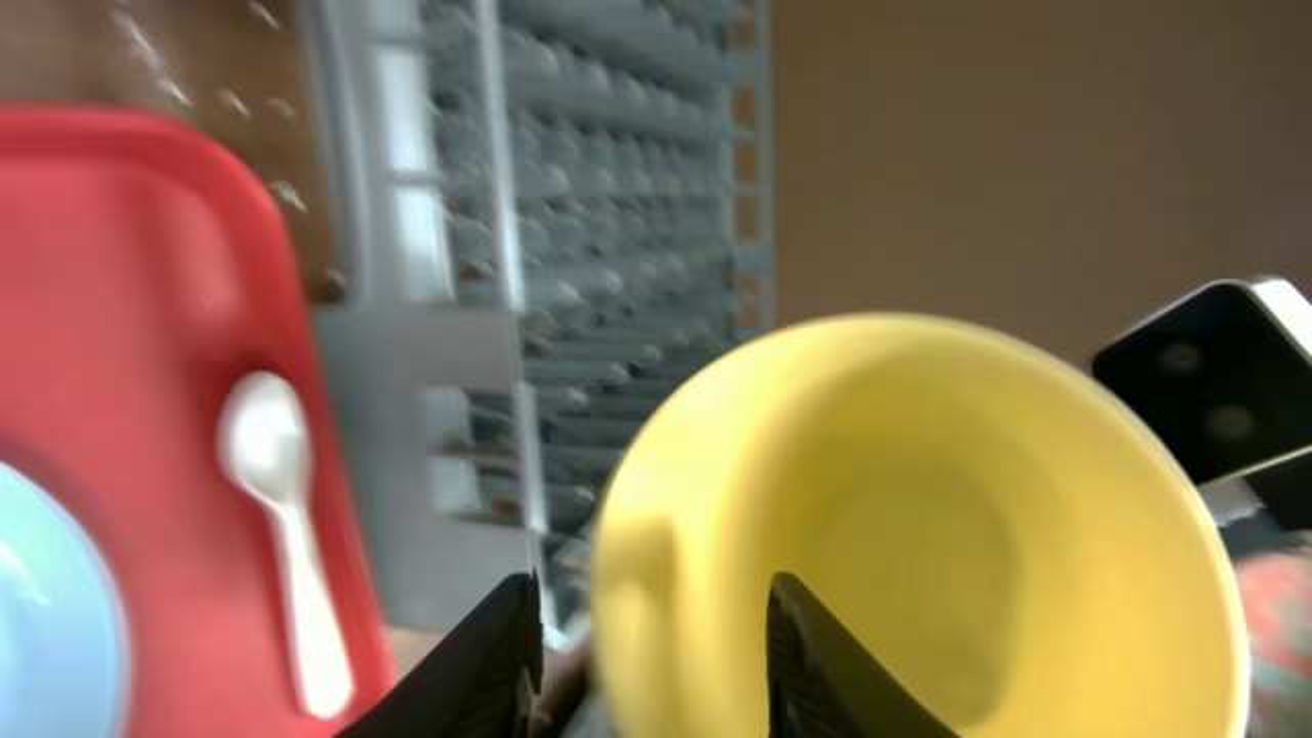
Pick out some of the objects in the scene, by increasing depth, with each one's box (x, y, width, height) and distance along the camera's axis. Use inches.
- light blue plate: [0, 463, 129, 275]; 7.8 in
- red tray: [0, 109, 394, 629]; 8.8 in
- white spoon: [219, 371, 136, 349]; 10.0 in
- gray dish rack: [301, 0, 472, 648]; 17.3 in

